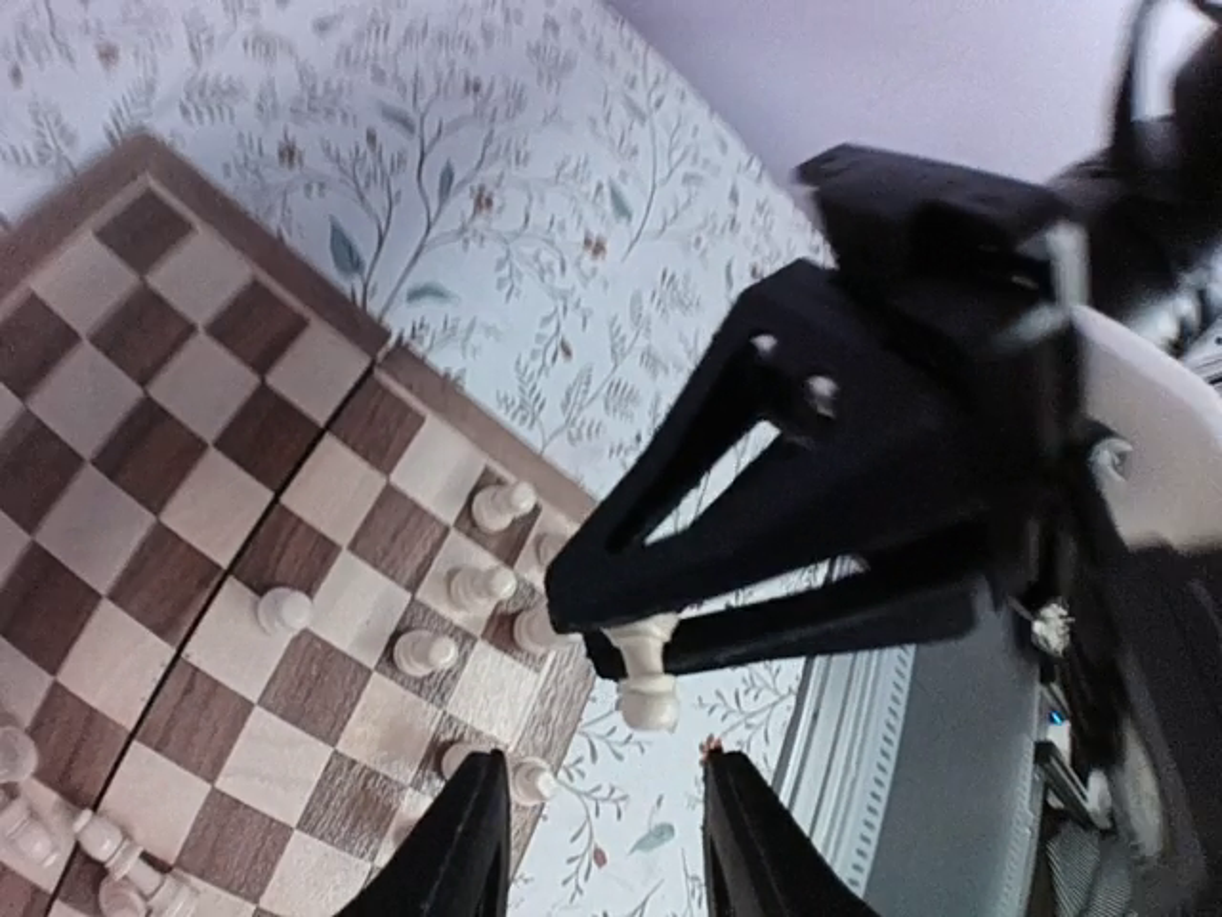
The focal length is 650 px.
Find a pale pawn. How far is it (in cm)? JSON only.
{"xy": [478, 591], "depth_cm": 22.5}
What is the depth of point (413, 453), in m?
0.235
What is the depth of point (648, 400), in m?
0.361
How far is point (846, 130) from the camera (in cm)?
52.7
